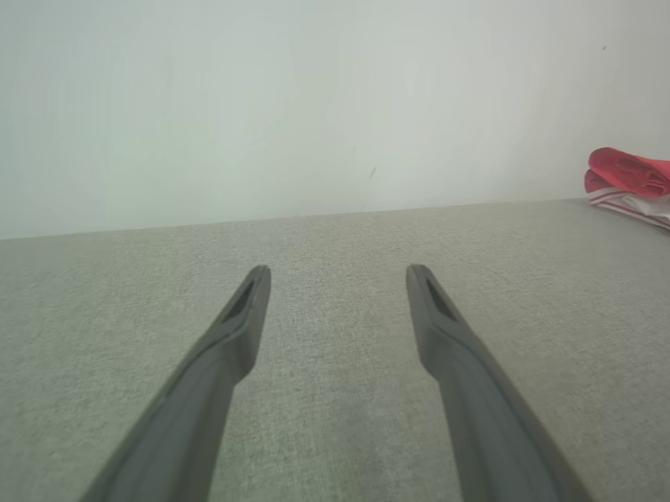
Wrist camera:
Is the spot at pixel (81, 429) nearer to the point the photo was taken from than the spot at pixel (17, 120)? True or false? true
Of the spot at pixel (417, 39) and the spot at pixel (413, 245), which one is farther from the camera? the spot at pixel (417, 39)
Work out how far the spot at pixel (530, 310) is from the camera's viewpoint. about 9.0 inches
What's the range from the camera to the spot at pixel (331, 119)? about 19.5 inches
